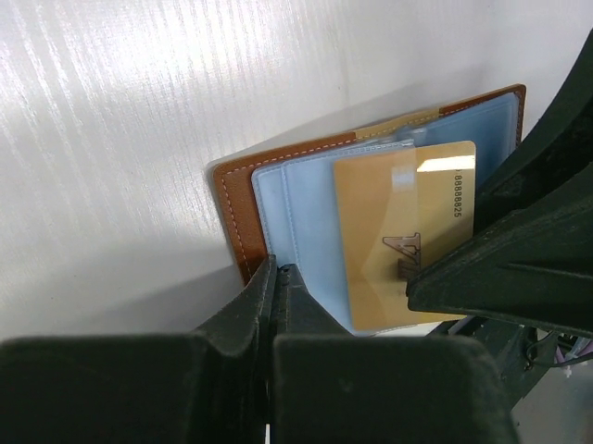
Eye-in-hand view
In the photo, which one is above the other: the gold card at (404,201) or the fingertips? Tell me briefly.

The gold card at (404,201) appears above the fingertips in the photo.

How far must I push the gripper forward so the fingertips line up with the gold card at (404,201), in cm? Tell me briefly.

Close to 1.6 centimetres.

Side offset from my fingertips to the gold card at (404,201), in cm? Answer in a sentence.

I'd say 4.7 centimetres right.

